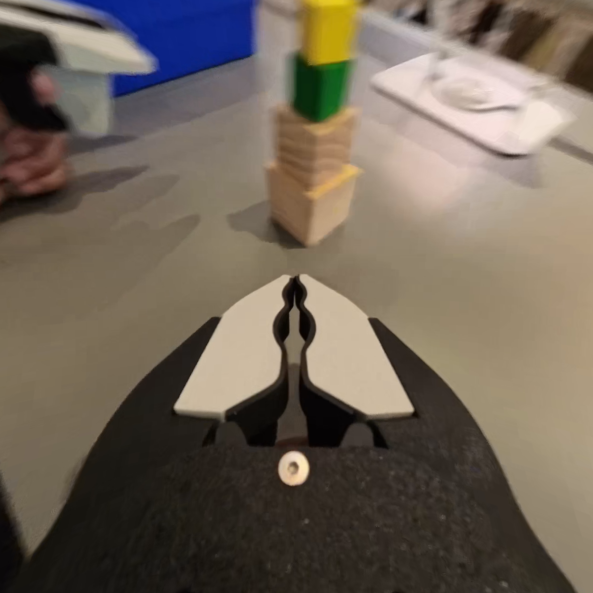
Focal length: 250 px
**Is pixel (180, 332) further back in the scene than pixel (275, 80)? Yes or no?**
No

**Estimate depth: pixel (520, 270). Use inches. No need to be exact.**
Maybe 8 in.

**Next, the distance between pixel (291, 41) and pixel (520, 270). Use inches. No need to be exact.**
The distance is about 19 in.

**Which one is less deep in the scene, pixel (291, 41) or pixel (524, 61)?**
It's pixel (291, 41).

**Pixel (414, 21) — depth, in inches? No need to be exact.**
Its depth is about 79 in.

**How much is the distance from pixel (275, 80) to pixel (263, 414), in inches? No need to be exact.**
17 in or so.

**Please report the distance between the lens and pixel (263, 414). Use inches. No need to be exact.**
Roughly 3 in.

